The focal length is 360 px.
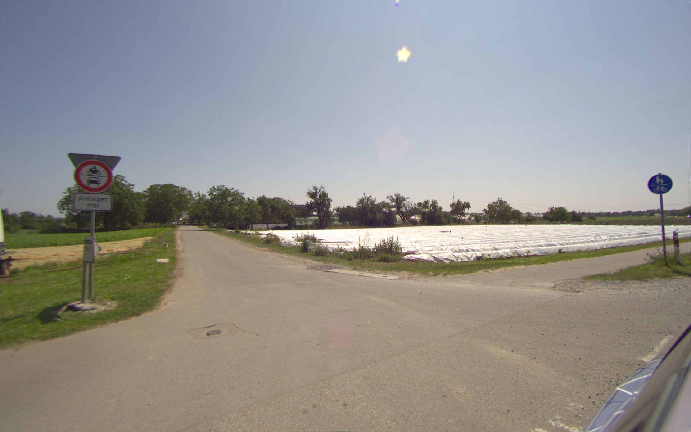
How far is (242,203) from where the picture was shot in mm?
68601

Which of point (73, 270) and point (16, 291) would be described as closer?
point (16, 291)

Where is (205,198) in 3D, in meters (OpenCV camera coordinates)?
(-26.46, -2.46, 69.99)

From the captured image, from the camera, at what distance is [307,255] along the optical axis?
54.4 ft

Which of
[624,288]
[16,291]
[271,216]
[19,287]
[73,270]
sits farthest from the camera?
[271,216]

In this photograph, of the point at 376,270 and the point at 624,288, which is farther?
the point at 376,270

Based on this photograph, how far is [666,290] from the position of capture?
718cm

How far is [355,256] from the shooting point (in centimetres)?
1547

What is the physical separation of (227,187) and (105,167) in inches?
2578

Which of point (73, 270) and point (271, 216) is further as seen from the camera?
point (271, 216)

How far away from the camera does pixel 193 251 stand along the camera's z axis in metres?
18.9

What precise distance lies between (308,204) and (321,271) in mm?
68507

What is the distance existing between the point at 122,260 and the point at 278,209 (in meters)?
58.4

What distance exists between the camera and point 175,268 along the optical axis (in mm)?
12370

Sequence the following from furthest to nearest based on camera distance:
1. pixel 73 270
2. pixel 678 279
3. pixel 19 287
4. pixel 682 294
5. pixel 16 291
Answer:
1. pixel 73 270
2. pixel 19 287
3. pixel 16 291
4. pixel 678 279
5. pixel 682 294

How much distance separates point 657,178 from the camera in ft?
36.0

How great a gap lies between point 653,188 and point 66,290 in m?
16.7

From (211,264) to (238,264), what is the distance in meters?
1.12

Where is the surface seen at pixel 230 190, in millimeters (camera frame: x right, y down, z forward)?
(-20897, -3793, 67763)

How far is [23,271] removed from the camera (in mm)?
12879

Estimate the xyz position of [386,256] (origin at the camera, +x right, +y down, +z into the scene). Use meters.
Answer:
(1.78, 1.68, 14.02)

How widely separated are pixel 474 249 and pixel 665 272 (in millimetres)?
10903

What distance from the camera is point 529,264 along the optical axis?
42.7 feet
